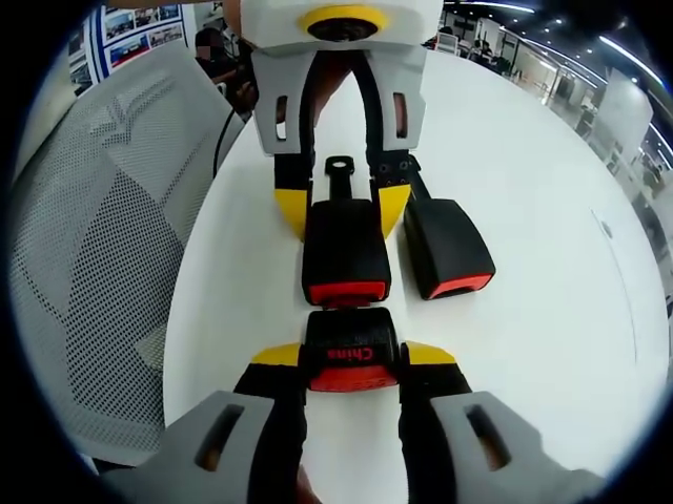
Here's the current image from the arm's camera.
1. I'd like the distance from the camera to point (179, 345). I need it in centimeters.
12.3 centimeters
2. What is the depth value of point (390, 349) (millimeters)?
108 millimeters
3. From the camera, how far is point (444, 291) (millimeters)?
138 millimeters
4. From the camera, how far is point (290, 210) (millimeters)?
138 millimeters
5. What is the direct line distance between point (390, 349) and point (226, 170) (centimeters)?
25.4 centimeters
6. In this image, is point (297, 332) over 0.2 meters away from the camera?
no
